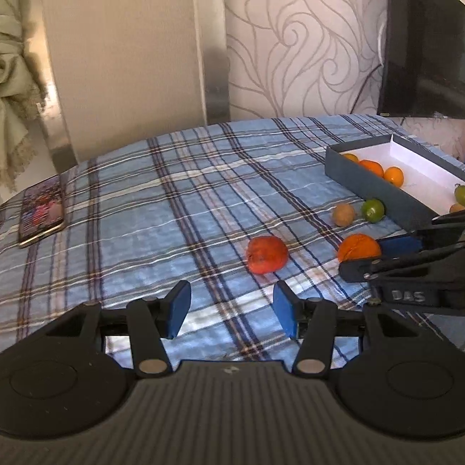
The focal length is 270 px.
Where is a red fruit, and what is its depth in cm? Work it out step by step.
Location: (266, 255)
Endpoints: (245, 258), (288, 251)
Span in pixels = sqrt((288 - 245)**2 + (258 - 251)**2) = 44 px
True span ~ 3.7 cm
Depth = focal length * true span / span in pixels = 270 * 3.7 / 44 = 22.7 cm
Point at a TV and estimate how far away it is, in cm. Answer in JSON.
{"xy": [434, 61], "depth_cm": 57.4}
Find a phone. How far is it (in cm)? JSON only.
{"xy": [42, 211], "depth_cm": 30.9}
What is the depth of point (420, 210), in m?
0.23
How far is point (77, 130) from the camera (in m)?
0.44
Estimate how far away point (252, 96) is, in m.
0.59
